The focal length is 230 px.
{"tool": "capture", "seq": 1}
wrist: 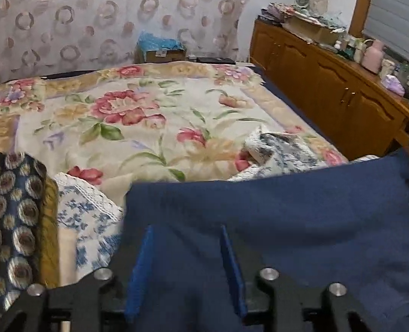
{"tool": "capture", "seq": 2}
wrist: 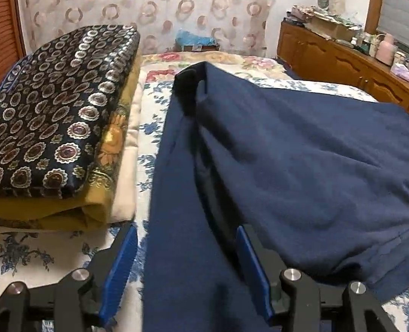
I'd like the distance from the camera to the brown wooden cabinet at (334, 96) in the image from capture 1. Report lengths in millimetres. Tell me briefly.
1272 mm.
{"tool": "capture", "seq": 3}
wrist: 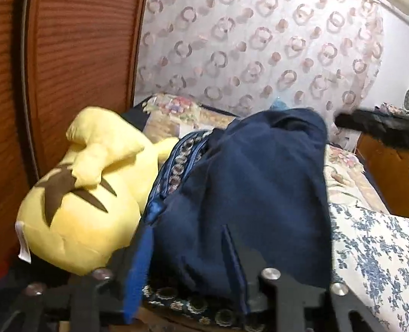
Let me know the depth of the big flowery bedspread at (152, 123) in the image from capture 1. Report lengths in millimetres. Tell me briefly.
Maybe 779 mm.
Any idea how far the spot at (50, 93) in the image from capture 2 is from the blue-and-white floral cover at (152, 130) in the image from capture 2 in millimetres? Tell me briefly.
It's about 117 mm.
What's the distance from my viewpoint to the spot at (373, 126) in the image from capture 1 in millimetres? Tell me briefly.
Approximately 1054 mm.
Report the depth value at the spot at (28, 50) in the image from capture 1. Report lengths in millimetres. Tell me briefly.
1182 mm, roughly.
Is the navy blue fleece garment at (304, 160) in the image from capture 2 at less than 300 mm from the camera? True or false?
true
